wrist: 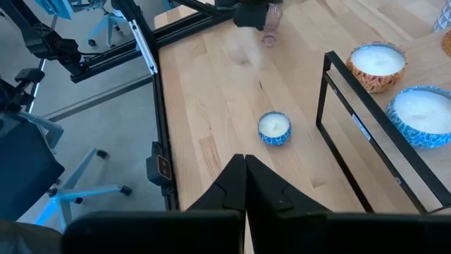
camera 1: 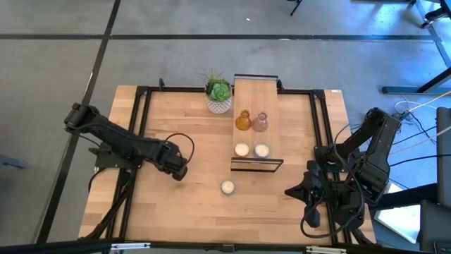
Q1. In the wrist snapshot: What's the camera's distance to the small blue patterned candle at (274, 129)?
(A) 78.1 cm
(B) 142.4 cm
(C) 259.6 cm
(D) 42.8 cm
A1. (D) 42.8 cm

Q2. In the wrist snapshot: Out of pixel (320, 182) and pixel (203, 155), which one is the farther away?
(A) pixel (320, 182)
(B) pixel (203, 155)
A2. (B) pixel (203, 155)

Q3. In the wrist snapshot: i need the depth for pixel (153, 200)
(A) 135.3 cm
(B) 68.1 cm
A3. (A) 135.3 cm

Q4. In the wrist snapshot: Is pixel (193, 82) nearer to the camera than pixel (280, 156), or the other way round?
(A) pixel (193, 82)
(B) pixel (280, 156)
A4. (B) pixel (280, 156)

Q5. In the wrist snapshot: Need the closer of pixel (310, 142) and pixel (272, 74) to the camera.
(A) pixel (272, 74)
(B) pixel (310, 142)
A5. (B) pixel (310, 142)

